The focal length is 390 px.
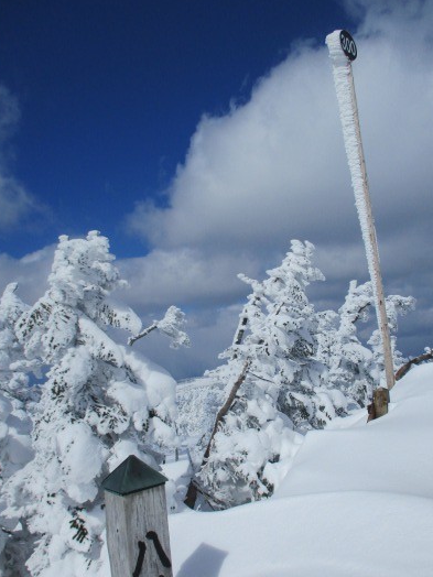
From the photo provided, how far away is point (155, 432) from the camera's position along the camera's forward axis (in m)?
9.11

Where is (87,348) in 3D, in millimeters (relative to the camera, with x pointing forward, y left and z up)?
(9161, 3034, -1430)

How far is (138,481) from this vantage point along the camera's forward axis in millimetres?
3213

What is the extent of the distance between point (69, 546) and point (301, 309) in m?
9.11

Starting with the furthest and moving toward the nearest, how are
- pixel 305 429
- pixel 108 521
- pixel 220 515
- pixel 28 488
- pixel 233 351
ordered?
pixel 305 429 > pixel 233 351 > pixel 28 488 > pixel 220 515 > pixel 108 521

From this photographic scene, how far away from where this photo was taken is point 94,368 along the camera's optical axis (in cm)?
920

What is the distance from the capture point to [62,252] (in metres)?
9.19

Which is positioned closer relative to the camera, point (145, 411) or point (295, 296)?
point (145, 411)

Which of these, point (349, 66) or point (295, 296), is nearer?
point (349, 66)

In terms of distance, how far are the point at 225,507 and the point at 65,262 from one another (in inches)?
314

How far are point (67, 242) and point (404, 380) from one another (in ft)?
27.6

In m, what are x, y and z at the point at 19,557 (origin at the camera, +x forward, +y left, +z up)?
(14.37, 7.51, -10.27)

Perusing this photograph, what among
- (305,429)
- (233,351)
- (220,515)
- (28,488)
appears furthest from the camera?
(305,429)

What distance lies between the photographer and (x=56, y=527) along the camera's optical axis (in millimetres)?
8978

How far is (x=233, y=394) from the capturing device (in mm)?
11502

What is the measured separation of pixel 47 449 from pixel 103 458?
1337mm

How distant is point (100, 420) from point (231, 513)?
602 centimetres

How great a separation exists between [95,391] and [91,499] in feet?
8.05

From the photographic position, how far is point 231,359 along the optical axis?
1240 cm

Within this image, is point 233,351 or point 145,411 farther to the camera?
point 233,351

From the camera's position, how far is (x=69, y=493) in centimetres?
861

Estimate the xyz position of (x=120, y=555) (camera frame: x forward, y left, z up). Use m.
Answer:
(3.19, 0.82, -2.28)

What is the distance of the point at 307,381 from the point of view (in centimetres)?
1390
